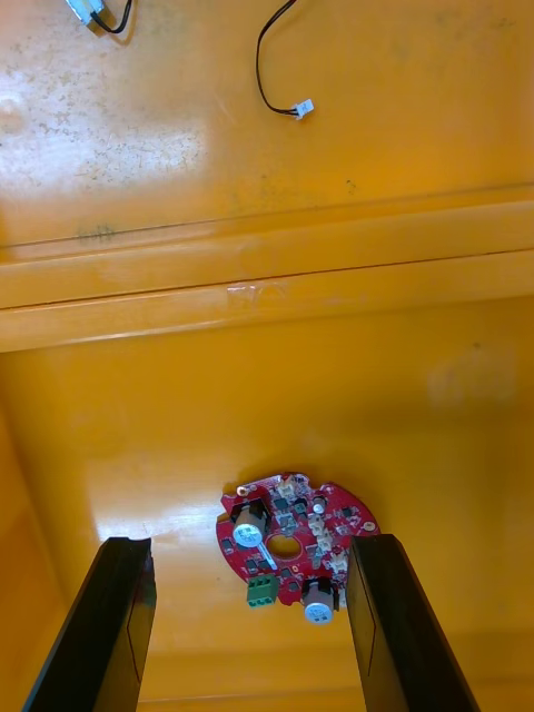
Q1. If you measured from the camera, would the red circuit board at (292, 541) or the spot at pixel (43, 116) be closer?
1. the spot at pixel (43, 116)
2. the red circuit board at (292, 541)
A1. 1

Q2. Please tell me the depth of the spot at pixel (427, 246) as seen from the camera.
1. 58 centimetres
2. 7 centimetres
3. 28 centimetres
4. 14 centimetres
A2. 4

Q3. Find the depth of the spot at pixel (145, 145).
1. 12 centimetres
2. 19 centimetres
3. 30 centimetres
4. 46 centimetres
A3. 2

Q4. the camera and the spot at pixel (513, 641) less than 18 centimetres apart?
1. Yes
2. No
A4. 2

